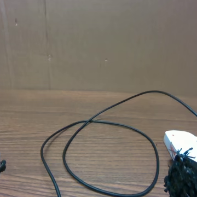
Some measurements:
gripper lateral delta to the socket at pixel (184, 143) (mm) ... right 178
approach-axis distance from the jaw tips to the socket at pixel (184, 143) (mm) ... 187
